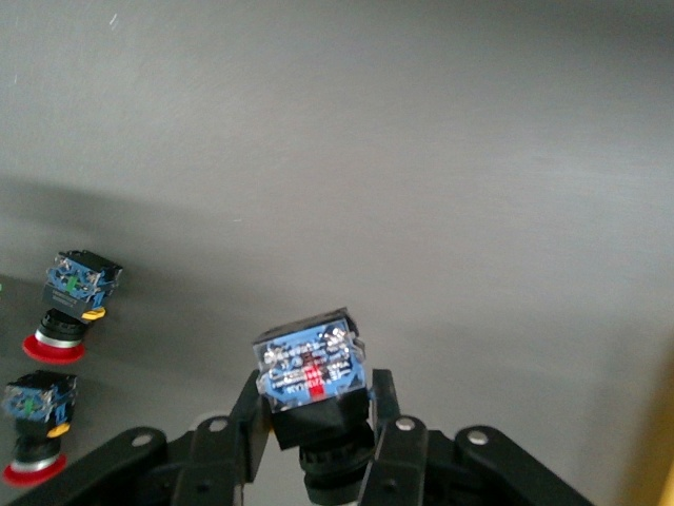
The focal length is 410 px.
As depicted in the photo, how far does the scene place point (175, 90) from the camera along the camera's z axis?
0.293m

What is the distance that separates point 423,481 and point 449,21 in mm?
286

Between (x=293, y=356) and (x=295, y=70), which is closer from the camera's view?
(x=293, y=356)

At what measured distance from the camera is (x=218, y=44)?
28.8cm

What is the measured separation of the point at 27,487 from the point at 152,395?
137mm

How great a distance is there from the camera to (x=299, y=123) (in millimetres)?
292

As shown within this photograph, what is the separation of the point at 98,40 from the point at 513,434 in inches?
16.85

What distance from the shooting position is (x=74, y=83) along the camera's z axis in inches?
11.63

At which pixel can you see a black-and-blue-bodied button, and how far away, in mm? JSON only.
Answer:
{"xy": [313, 377], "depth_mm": 140}

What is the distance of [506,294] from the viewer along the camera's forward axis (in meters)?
0.301

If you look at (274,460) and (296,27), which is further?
(274,460)

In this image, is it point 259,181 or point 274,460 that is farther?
point 274,460

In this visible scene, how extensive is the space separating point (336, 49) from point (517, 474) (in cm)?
27.6

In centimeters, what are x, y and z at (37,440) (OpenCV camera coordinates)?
(-22.9, 14.0, 30.6)

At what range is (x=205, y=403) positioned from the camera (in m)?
0.323

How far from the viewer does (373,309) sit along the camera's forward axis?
30.7cm

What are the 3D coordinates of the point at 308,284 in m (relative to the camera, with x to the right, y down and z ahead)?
(-0.024, 0.022, 0.307)

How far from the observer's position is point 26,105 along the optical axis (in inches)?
11.77
